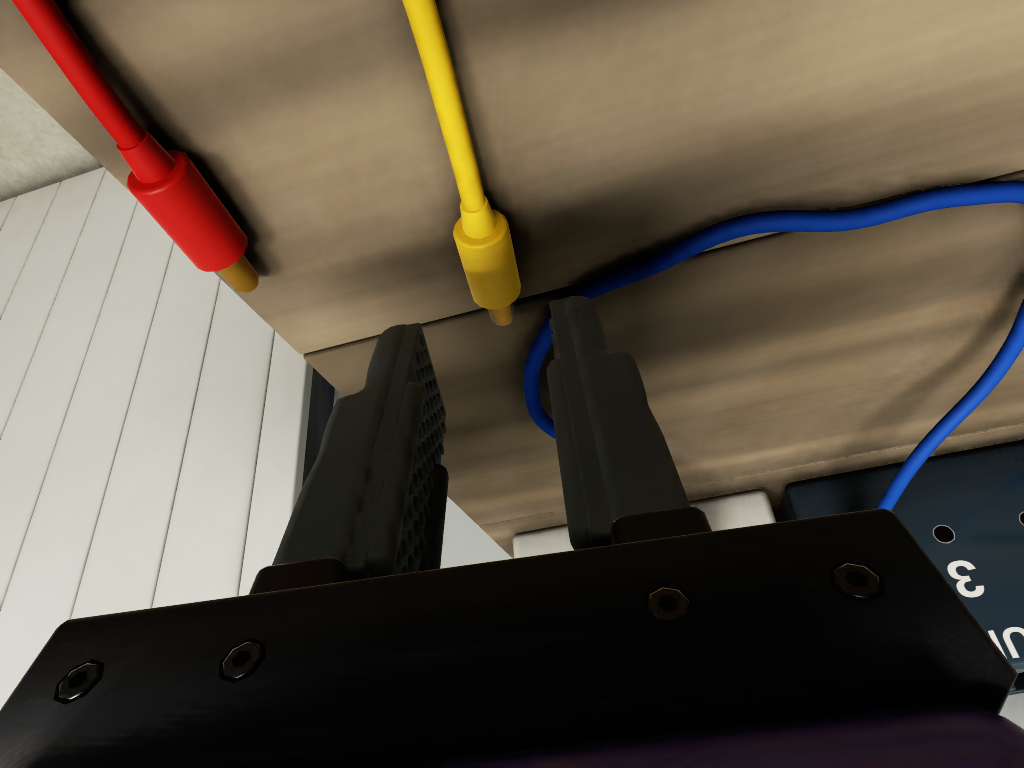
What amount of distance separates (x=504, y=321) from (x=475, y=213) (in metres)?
0.045

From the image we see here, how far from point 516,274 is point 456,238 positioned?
0.023 meters

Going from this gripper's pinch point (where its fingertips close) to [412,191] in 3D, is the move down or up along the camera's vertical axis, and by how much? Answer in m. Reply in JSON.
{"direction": "up", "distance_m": 0.044}

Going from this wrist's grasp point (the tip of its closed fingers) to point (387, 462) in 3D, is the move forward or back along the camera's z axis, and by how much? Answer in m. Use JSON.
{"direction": "back", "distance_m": 0.050}

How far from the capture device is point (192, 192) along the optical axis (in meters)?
0.140

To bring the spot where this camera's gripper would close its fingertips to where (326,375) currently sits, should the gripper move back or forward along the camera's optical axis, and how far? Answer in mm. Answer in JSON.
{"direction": "forward", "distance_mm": 74}

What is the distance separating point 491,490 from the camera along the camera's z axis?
0.335 m

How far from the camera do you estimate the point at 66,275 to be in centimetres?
93.5

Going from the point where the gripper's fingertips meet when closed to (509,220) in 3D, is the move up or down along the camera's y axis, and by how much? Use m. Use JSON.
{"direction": "up", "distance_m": 0.040}

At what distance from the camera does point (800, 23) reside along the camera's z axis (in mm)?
132

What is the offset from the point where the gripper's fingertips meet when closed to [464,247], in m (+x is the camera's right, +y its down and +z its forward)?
(-0.008, -0.030, 0.007)

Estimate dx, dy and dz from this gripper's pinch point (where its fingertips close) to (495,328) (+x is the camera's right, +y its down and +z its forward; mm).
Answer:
(-1, -13, 59)

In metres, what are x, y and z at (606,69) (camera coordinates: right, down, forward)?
(0.021, -0.070, 0.137)

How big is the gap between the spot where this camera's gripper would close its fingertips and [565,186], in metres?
0.051

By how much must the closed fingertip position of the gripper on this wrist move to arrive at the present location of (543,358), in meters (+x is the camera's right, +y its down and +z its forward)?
(0.015, -0.003, 0.064)

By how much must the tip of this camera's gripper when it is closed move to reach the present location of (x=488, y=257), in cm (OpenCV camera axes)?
(-0.2, -2.8, 0.9)

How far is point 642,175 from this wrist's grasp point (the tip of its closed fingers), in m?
0.064

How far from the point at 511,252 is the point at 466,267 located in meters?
0.013

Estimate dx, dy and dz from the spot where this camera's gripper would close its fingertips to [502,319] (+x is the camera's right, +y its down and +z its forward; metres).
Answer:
(0.001, -0.014, 0.037)

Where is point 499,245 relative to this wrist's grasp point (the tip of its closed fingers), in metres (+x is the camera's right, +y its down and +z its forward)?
(0.001, -0.030, 0.007)
